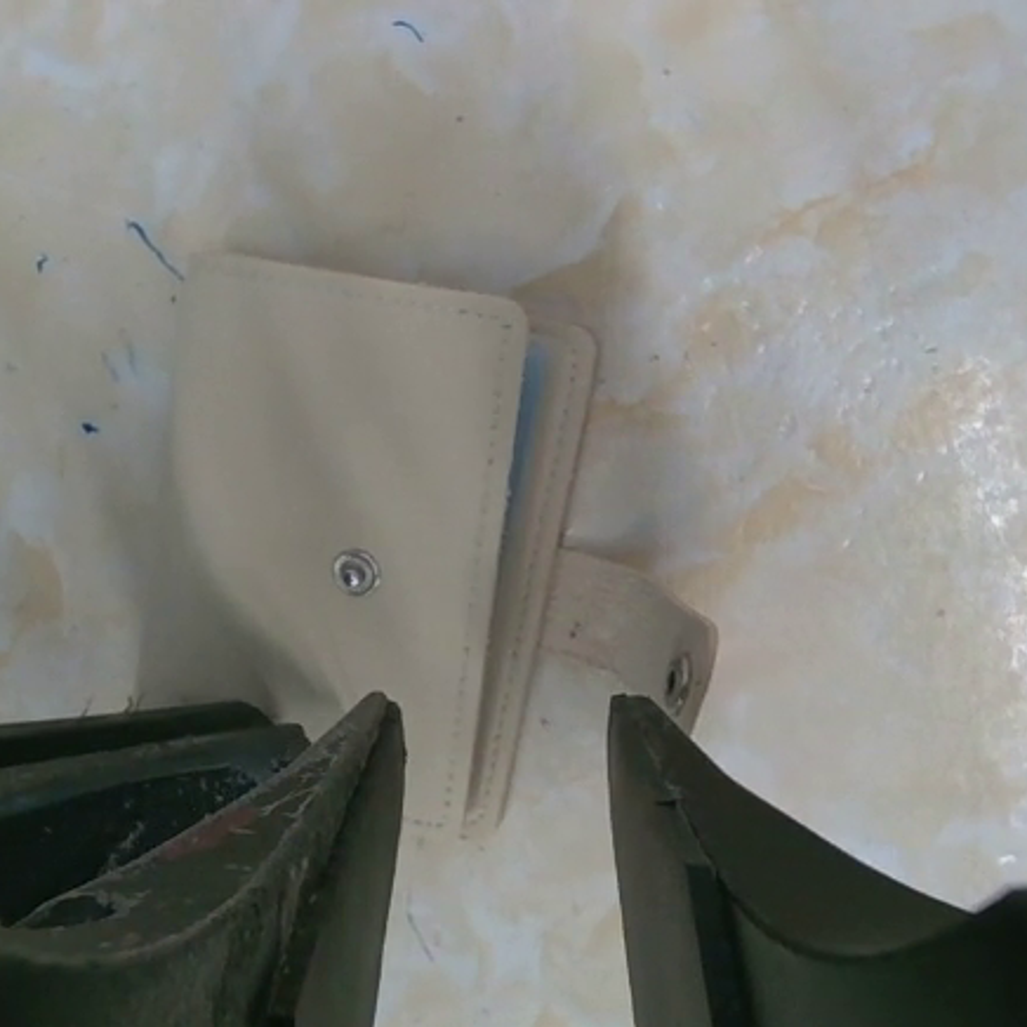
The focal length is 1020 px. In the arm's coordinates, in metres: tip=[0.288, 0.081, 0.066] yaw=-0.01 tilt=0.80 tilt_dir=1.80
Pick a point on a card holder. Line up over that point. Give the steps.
Card holder: pixel (378, 399)
Spot straight below the gripper: (575, 652)
Error right in the picture ≈ -0.030 m
Error up in the picture ≈ 0.048 m
Picture right, in the arm's axes = (cos(yaw), sin(yaw)) = (cos(-0.01), sin(-0.01)) = (1.000, -0.010)
Picture up, in the arm's axes = (-sin(yaw), cos(yaw)) = (0.010, 1.000)
Move = error right × picture right + error up × picture up = -0.030 × (1.000, -0.010) + 0.048 × (0.010, 1.000) = (-0.030, 0.048) m
New position = tip + move = (0.288, 0.081) + (-0.030, 0.048) = (0.258, 0.129) m
Length of the move = √((-0.030)² + 0.048²) = 0.057 m
Lined up before moving (within 0.02 m)? 0.057 ≥ 0.02, so no
